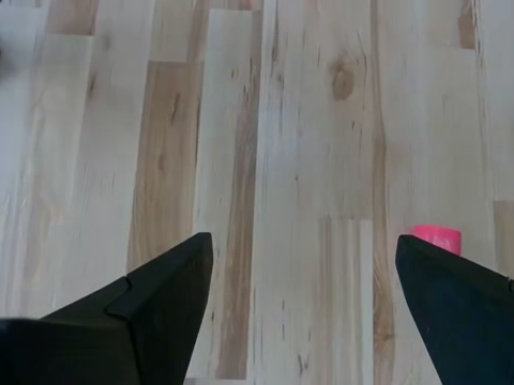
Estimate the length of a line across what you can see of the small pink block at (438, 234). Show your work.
Real size: about 2.8 cm
Edge pixels: (420, 226), (461, 244)
Size in pixels = sqrt((461 - 420)^2 + (244 - 226)^2) = 45 px
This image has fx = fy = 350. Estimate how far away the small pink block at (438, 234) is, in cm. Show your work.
Depth = focal length * real size / size in pixels = 350 * 2.8 / 45 = 21.8 cm
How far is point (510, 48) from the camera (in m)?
0.288
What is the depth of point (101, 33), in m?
0.272
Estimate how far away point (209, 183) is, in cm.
25.7
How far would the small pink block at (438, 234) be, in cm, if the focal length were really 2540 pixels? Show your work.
Depth = focal length * real size / size in pixels = 2540 * 2.8 / 45 = 158.0 cm
